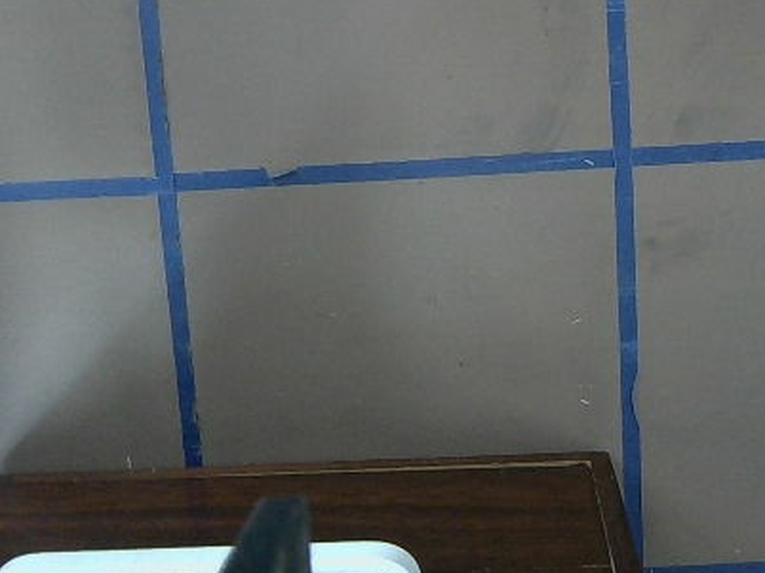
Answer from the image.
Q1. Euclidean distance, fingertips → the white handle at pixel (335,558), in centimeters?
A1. The fingertips are 19.4 centimeters from the white handle at pixel (335,558).

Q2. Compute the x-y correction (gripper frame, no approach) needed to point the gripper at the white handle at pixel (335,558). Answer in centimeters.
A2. In the gripper frame, pointing the fingers straight at the white handle at pixel (335,558) calls for a shift of 7.5 centimeters left and 9.1 centimeters down.

